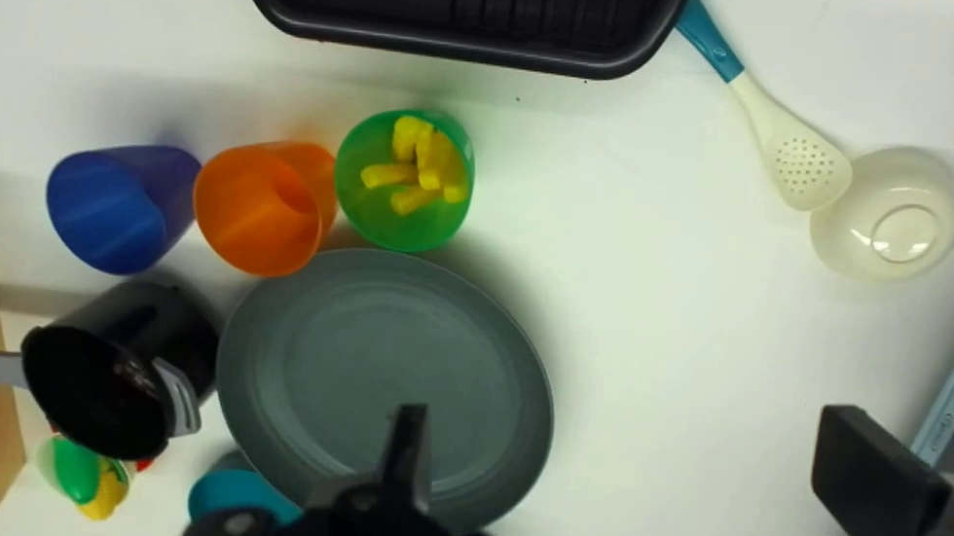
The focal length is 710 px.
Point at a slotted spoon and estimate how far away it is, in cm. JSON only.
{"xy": [805, 167], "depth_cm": 41.1}
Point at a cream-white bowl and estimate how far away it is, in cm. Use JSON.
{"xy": [887, 215], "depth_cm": 42.0}
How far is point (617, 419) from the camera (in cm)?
52.7
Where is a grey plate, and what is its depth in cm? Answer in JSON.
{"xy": [387, 375], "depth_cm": 54.8}
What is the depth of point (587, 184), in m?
0.44
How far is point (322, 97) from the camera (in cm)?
44.6
